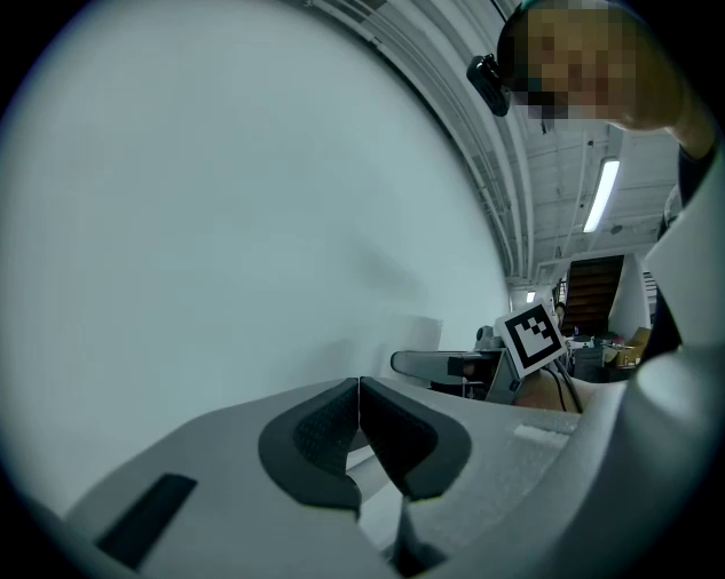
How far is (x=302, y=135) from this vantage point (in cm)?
21.9

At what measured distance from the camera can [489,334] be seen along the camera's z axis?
7.12 inches

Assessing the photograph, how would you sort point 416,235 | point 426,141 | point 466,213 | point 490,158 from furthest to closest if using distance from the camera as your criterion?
point 490,158 > point 466,213 > point 426,141 > point 416,235

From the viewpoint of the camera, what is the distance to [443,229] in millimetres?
580

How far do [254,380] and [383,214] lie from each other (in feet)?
1.149

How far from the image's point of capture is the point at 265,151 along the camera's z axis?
0.179 m

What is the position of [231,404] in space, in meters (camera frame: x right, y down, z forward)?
(-0.137, 0.122, 0.136)

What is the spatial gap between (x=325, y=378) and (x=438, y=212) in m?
0.622

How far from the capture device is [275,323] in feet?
0.597

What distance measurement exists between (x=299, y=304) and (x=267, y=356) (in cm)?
7.1

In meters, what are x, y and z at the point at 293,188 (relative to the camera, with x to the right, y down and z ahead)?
(-0.095, -0.140, 0.208)

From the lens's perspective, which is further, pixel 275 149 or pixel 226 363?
pixel 275 149

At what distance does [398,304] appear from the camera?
0.342 m

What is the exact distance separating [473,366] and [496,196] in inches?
83.32

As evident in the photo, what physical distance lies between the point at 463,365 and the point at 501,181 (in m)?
1.994

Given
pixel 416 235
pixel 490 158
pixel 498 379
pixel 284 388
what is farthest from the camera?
pixel 490 158

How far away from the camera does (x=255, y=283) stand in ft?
0.562

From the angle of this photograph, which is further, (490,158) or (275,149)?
(490,158)

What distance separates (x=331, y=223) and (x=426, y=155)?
0.677 m

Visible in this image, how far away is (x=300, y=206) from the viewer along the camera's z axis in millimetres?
215

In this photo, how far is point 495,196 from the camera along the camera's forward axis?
1.430 meters

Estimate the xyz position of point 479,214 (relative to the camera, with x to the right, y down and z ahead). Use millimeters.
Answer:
(1067, -683, 1330)

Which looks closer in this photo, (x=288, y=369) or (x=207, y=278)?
(x=207, y=278)
